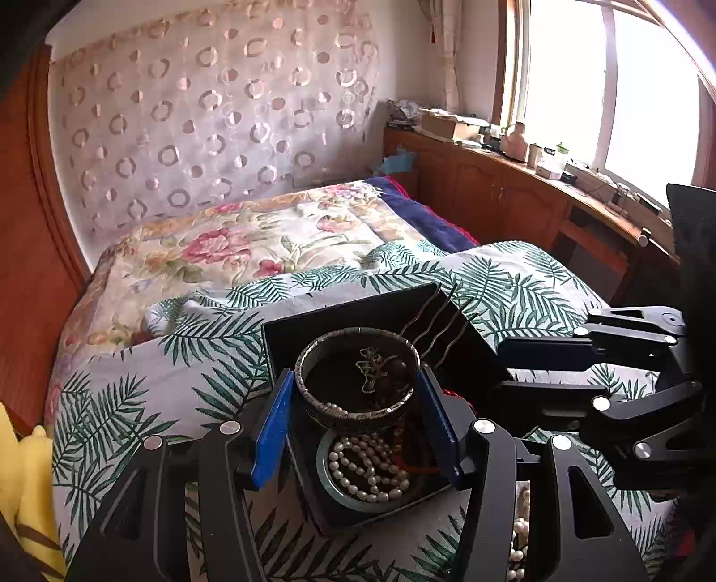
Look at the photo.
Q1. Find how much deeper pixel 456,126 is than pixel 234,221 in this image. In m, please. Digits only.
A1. 0.28

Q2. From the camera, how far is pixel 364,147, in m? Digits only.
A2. 1.86

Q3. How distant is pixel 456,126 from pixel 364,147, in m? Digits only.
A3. 0.78

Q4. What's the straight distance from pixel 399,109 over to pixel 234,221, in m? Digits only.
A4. 1.50

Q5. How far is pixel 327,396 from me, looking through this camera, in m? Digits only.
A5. 0.18

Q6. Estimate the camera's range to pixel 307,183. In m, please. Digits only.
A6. 1.89

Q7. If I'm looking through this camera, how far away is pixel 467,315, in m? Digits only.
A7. 0.26

